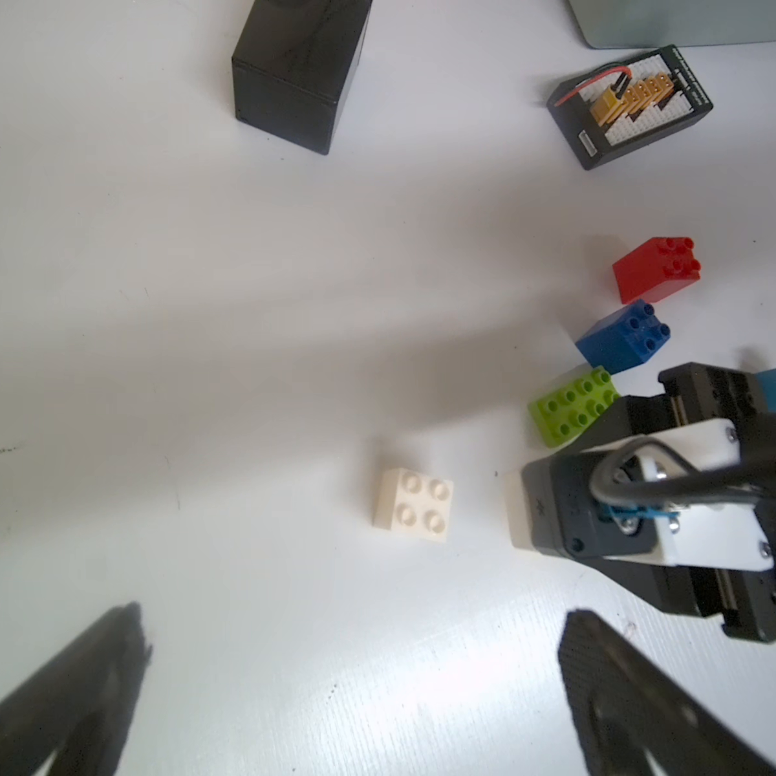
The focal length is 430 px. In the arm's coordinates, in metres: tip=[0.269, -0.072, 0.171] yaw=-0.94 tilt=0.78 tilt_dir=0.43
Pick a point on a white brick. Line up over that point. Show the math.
White brick: at (414, 505)
Where the gripper would land: (298, 563)
Gap right in the picture ≈ 0.057 m
Gap up in the picture ≈ 0.029 m
Picture right, in the arm's axes = (cos(yaw), sin(yaw)) = (cos(-0.94), sin(-0.94)) = (0.590, -0.808)
Picture up, in the arm's axes = (-sin(yaw), cos(yaw)) = (0.808, 0.590)
Move = gap right · picture right + gap up · picture up = 0.057 · (0.590, -0.808) + 0.029 · (0.808, 0.590) = (0.057, -0.029) m
Goal = tip + move = (0.269, -0.072) + (0.057, -0.029) = (0.326, -0.101) m
Length of the move = √(0.057² + (-0.029)²) = 0.064 m
Lined up already (within 0.02 m)? 0.064 ≥ 0.02, so no
